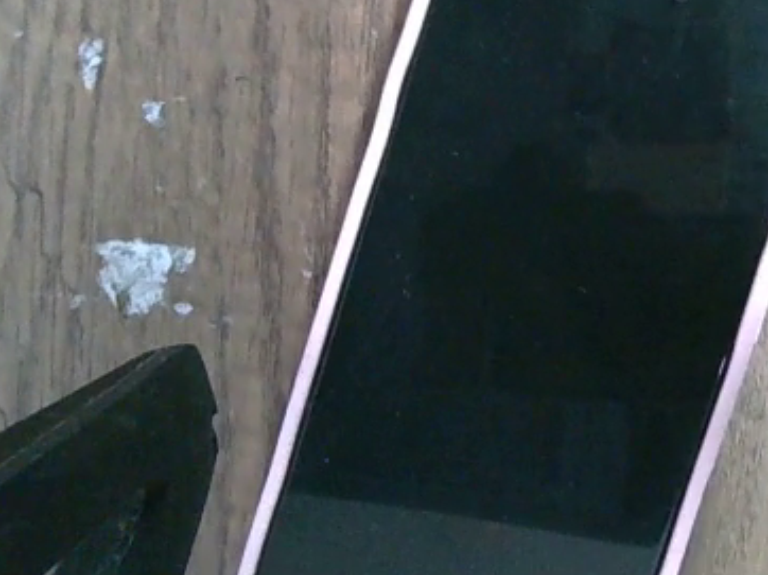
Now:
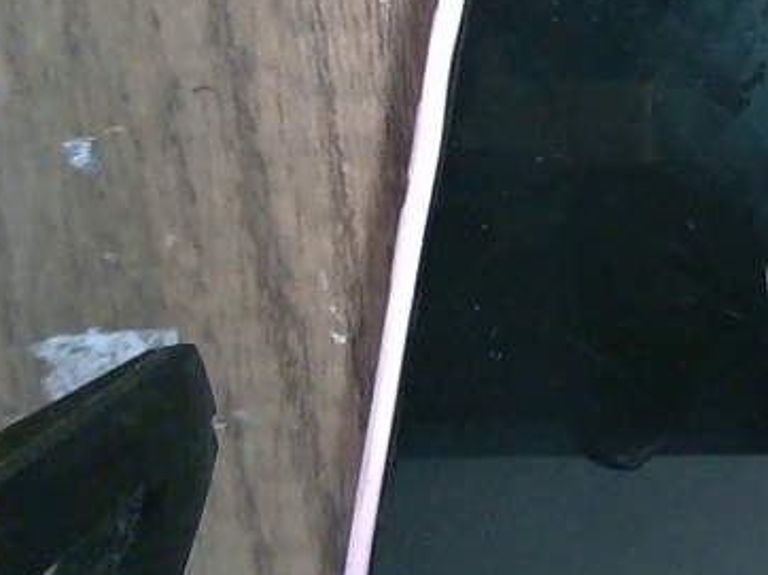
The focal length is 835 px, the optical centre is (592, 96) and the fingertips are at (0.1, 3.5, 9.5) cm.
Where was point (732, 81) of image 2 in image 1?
[600, 117]
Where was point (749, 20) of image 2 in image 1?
[618, 74]
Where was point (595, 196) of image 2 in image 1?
[492, 184]
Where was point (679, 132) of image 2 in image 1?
[558, 148]
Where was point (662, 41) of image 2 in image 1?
[553, 81]
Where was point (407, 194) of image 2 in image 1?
[355, 183]
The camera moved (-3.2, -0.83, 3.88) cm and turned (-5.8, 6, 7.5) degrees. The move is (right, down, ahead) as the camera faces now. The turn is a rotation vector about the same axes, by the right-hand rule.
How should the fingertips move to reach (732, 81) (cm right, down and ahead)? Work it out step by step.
In image 1: (600, 117)
Lens distortion: small
With the camera's turn undone = (600, 117) rotated by (5.8, -6, -7.5) degrees = (510, 37)
Shift in x = 510 - 732 = -222 px
Pixels from centre = 510 - 592 = -82 px
Depth = (focal length * move right - pixels from centre * move ahead) / shift = (835 * (-3.2) - (-82) * 3.88) / (-222) = (-2672 - (-318.16)) / (-222) = -2353.84 / (-222) = 10.6 cm
Right of the camera = (x - centre x) * depth / focal length = (732 - 592) * 10.6 / 835 = 1.8 cm
Down from the camera = (y - centre y) * depth / focal length = (81 - 96) * 10.6 / 835 = -0.2 cm
From the fingertips = (right, down, depth) - fingertips = (1.8, -0.2, 10.6) - (0.1, 3.5, 9.5) = (1.7, -3.7, 1.1) cm
Is that point where the fingertips would close? no
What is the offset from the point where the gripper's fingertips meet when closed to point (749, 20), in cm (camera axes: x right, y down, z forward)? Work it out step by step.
In image 1: (618, 74)
Lens distortion: small
With the camera's turn undone = (618, 74) rotated by (5.8, -6, -7.5) degrees = (522, -9)
Shift in x = 522 - 749 = -227 px
Pixels from centre = 522 - 592 = -70 px
Depth = (focal length * move right - pixels from centre * move ahead) / shift = (835 * (-3.2) - (-70) * 3.88) / (-227) = (-2672 - (-271.6)) / (-227) = -2400.4 / (-227) = 10.6 cm
Right of the camera = (x - centre x) * depth / focal length = (749 - 592) * 10.6 / 835 = 2.0 cm
Down from the camera = (y - centre y) * depth / focal length = (20 - 96) * 10.6 / 835 = -1.0 cm
From the fingertips = (right, down, depth) - fingertips = (2.0, -1.0, 10.6) - (0.1, 3.5, 9.5) = (1.9, -4.5, 1.1) cm
Is that point where the fingertips would close? no
